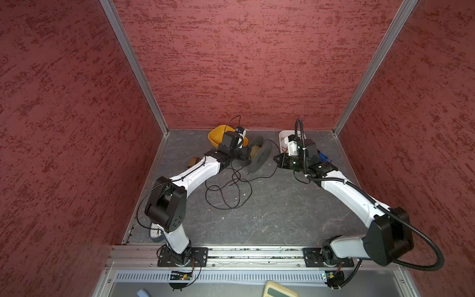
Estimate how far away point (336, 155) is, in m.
1.113
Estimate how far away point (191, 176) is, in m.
0.530
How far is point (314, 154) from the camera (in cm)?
63.6
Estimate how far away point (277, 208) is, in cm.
89.8
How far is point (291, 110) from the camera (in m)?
1.133
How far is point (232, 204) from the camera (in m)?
0.914
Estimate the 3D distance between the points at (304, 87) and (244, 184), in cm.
63.9
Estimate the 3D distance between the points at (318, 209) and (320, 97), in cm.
63.5
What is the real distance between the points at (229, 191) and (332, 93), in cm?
81.2
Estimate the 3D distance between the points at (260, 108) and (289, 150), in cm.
46.1
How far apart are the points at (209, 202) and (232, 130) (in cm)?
46.6
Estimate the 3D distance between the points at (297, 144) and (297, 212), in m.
0.409
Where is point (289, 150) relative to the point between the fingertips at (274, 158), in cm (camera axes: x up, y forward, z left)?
3.7, -8.8, -4.7
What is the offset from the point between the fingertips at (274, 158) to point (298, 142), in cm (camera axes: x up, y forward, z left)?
6.6, -17.2, -6.1
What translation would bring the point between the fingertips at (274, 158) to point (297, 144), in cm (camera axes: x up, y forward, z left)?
5.9, -17.9, -5.6
